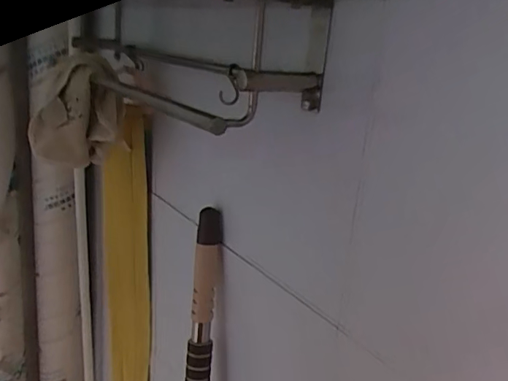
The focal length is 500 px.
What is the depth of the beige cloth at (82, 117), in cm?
68.0
